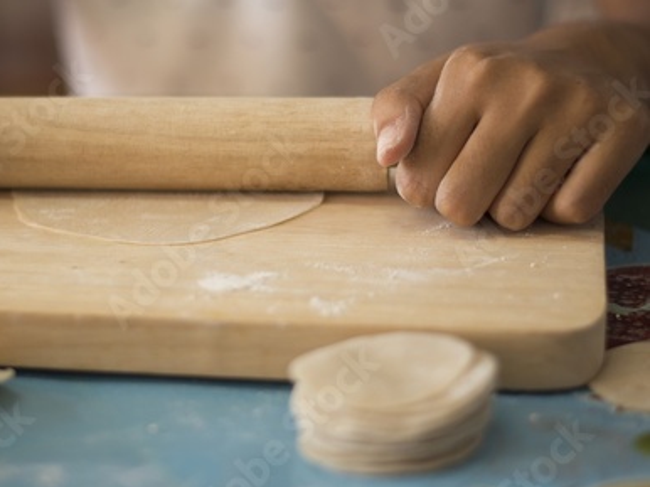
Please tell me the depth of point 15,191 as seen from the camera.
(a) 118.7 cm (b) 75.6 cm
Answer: (b)
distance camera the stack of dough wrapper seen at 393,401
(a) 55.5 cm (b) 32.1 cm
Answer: (a)
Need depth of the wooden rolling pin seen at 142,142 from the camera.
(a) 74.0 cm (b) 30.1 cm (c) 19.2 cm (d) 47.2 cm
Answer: (a)
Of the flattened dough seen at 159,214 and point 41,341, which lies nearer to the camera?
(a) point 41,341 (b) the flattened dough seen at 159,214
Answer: (a)
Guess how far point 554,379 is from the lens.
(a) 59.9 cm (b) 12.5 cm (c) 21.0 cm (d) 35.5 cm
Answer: (a)
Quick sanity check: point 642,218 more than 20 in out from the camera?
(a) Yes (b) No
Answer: (a)
